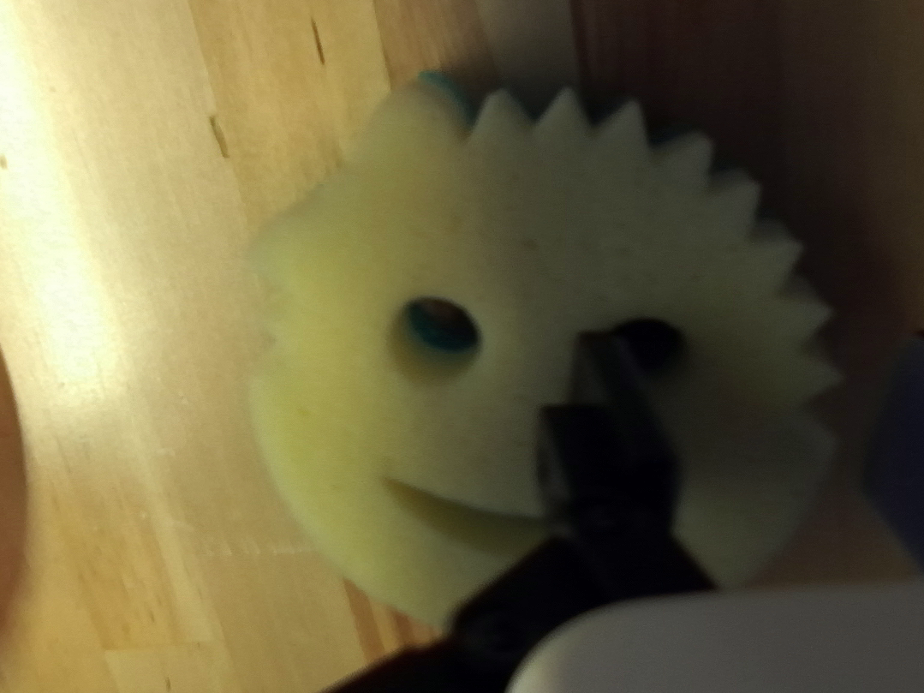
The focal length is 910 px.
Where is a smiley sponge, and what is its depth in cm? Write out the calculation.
Location: (508, 230)
Edge pixels: (257, 375), (819, 301)
Span in the image = √((819 - 257)² + (375 - 301)²) = 567 px
True span ≈ 9.3 cm
Depth = focal length · true span / span in the image = 910 · 9.3 / 567 = 14.9 cm
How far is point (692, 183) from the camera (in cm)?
13.7
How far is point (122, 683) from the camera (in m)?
0.246
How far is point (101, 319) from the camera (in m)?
0.202
